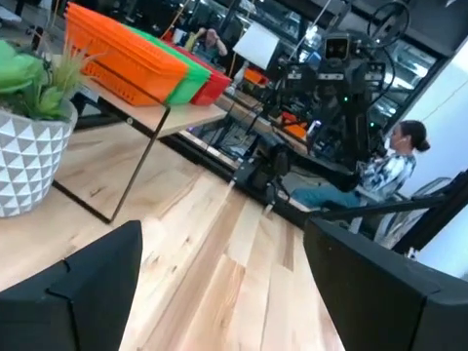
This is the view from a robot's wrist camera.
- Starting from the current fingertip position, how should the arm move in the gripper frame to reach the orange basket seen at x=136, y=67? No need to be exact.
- left by 83 millimetres; up by 51 millimetres; forward by 317 millimetres
